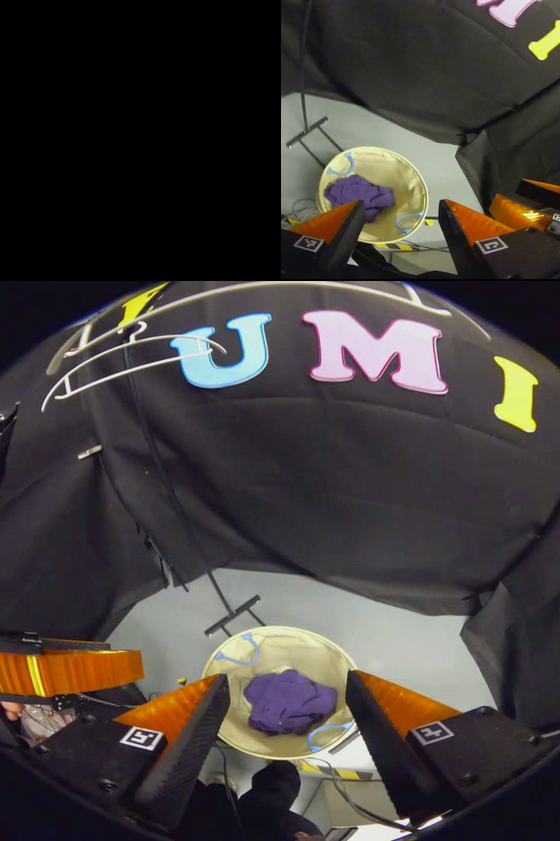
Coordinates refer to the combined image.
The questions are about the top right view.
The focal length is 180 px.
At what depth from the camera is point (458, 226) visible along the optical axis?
0.345ft

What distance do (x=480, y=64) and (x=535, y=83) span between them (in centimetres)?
32.9

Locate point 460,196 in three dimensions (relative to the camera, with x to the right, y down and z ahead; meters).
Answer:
(0.293, 0.465, 1.158)

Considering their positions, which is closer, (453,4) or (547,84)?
(453,4)

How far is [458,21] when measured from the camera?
0.49m

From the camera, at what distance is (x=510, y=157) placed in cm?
97.1

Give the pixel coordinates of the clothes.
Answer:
(356, 192)

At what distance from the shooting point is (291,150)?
2.345 feet

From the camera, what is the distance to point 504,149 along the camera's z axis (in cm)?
101.0

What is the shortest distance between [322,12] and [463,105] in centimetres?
87.6

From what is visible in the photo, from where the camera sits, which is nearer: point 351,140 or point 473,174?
point 351,140

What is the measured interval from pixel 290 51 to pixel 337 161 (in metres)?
0.66

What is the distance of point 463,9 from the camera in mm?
444

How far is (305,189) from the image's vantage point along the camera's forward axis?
671 mm

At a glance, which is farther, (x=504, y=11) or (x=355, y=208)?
(x=504, y=11)

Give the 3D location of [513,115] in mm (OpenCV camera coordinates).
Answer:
(581, -149, 946)

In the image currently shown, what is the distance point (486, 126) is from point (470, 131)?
135 mm

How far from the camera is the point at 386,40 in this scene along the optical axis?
586 millimetres
